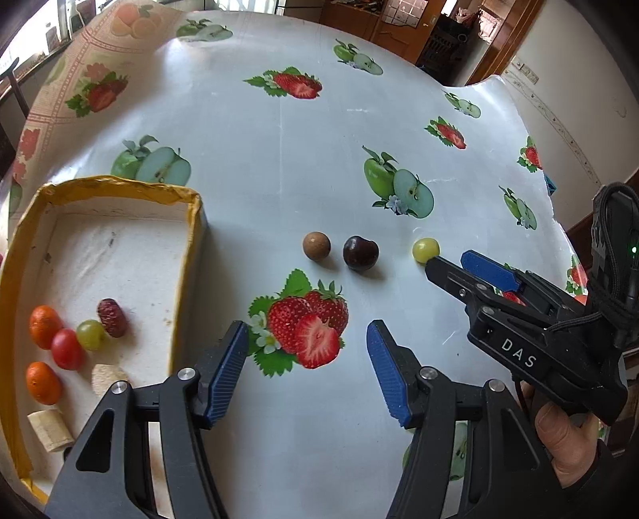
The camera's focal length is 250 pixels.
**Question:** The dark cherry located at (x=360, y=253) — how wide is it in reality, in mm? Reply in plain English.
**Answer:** From the image, the width of the dark cherry located at (x=360, y=253) is estimated at 28 mm.

